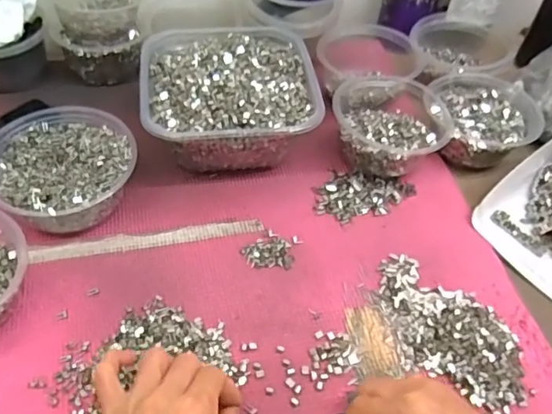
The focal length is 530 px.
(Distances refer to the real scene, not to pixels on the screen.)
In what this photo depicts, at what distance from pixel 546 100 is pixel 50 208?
52.3cm

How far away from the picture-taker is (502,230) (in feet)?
1.70

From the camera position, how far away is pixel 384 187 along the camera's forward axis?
537 millimetres

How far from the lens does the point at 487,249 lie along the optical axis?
1.655 ft

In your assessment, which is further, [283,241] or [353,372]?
[283,241]

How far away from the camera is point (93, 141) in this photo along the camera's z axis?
1.611ft

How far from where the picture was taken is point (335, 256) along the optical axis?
0.48 metres

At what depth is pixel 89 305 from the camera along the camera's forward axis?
1.431 ft

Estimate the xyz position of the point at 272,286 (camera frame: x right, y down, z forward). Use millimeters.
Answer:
(-4, 69, 457)

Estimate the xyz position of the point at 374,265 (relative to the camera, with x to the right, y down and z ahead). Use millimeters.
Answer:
(88, 53, 481)

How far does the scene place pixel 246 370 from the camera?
40.7 cm

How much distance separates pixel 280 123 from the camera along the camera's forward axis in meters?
0.49

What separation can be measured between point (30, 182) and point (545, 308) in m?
0.46

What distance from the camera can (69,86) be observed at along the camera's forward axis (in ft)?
2.05

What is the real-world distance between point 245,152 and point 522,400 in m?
0.31

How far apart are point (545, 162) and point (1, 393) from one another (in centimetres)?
54.2

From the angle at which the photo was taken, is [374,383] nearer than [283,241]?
Yes

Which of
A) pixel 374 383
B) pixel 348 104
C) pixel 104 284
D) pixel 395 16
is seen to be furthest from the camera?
pixel 395 16

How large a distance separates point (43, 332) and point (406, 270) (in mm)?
312

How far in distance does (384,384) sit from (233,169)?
0.26m

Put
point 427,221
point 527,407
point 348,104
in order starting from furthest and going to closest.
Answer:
point 348,104 > point 427,221 > point 527,407

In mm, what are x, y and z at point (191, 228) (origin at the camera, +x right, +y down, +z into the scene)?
(-80, 20, 495)

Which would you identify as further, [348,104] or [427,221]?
[348,104]
